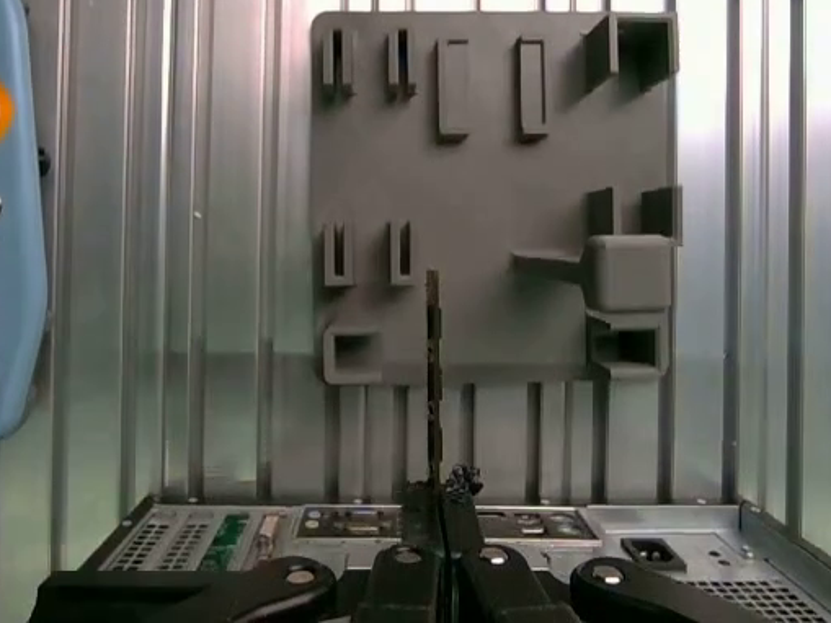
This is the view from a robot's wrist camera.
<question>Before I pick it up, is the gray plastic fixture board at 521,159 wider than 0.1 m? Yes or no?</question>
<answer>Yes.</answer>
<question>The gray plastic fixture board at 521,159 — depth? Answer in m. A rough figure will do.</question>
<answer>Approximately 0.38 m.</answer>
